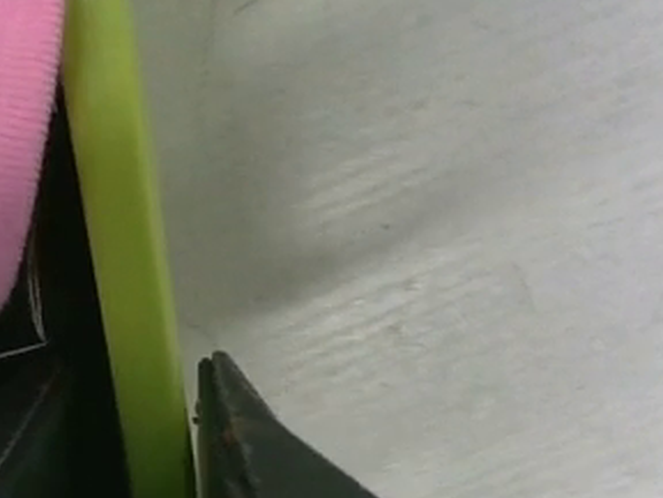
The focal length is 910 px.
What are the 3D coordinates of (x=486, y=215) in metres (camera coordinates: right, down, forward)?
(0.031, -0.007, 0.196)

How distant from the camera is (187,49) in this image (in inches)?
7.04

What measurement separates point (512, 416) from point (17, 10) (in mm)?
153

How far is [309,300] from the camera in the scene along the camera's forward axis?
0.20 meters

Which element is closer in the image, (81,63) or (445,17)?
(81,63)

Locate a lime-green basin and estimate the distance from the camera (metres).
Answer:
[111,91], 0.102 metres

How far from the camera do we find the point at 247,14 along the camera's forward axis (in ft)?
0.58

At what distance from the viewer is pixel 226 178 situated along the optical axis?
0.617ft

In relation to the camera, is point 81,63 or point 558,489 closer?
point 81,63

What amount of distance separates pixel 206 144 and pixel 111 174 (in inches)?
3.20

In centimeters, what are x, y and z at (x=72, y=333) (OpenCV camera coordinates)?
(-3.8, 1.2, 12.8)

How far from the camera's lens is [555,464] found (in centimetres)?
21.6

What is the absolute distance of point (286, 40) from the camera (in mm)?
181

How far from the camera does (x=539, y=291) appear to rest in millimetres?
202

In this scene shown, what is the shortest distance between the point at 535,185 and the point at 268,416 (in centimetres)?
10.3

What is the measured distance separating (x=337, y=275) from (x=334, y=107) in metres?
0.04

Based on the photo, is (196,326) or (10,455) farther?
(196,326)

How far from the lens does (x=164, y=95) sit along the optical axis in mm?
181
